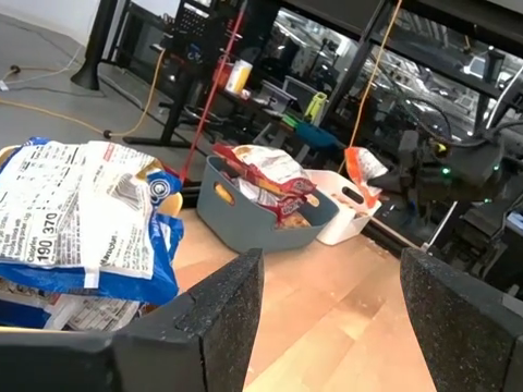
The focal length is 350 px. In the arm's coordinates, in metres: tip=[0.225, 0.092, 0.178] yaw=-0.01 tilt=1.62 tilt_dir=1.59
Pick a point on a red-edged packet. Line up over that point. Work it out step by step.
Red-edged packet: pixel (265, 164)
Spot straight below the gripper: below the picture
Gap right in the picture ≈ -0.030 m
Gap up in the picture ≈ 0.353 m
Picture right, in the arm's axes = (cos(yaw), sin(yaw)) = (cos(-0.01), sin(-0.01)) = (1.000, -0.010)
Picture up, in the arm's axes = (-sin(yaw), cos(yaw)) = (0.010, 1.000)
Move = gap right × picture right + gap up × picture up = -0.030 × (1.000, -0.010) + 0.353 × (0.010, 1.000) = (-0.026, 0.353) m
Goal = tip + move = (0.225, 0.092) + (-0.026, 0.353) = (0.199, 0.445) m
Length of the move = √((-0.026)² + 0.353²) = 0.354 m
Lined up already (within 0.02 m)? 0.354 ≥ 0.02, so no
